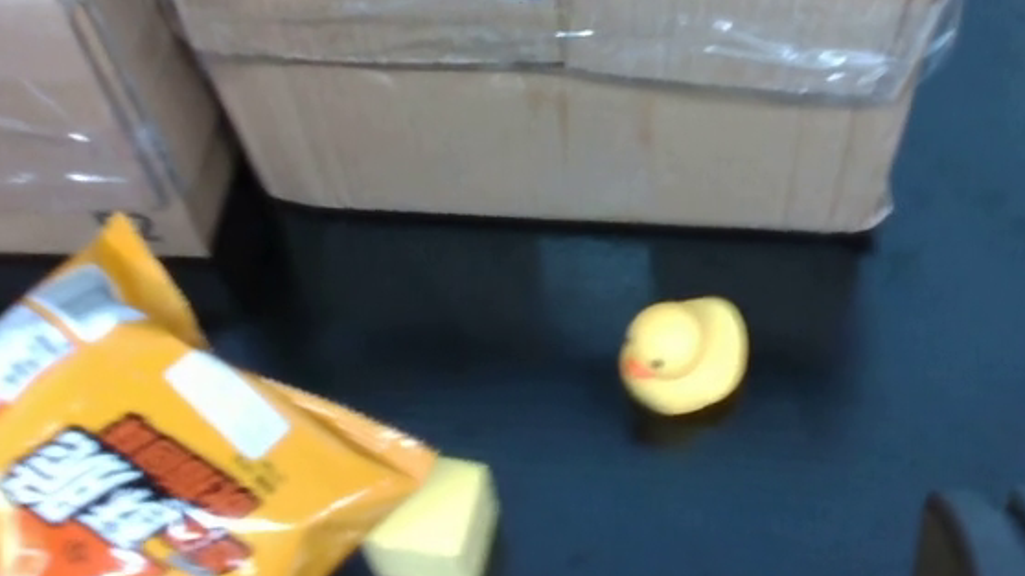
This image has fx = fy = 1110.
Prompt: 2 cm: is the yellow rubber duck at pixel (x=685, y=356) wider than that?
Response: Yes.

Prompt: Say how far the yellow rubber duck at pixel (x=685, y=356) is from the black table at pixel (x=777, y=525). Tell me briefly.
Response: Straight line: 7.0 cm.

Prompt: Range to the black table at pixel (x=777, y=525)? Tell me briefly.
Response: 41.1 cm or so.

